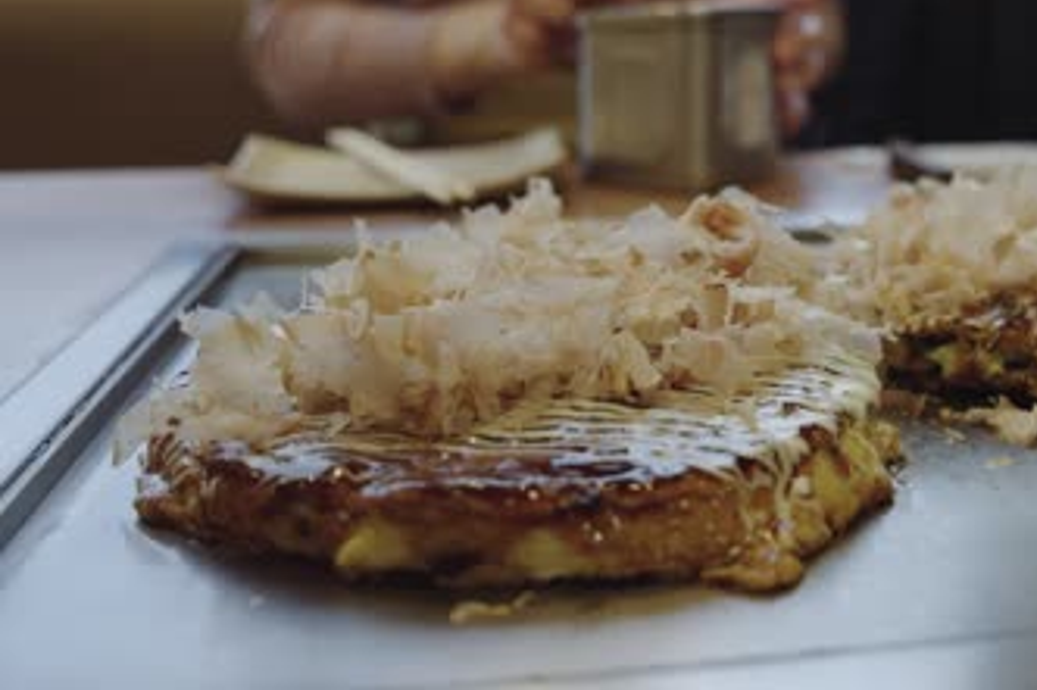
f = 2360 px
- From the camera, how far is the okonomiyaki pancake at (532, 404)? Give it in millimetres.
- 691 mm
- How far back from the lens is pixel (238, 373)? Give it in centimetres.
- 69.2 cm
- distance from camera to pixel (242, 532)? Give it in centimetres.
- 66.9 cm
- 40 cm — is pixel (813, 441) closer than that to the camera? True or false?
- false
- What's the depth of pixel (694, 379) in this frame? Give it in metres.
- 0.706 m
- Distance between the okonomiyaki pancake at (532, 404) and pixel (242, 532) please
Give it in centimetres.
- 9.1 cm
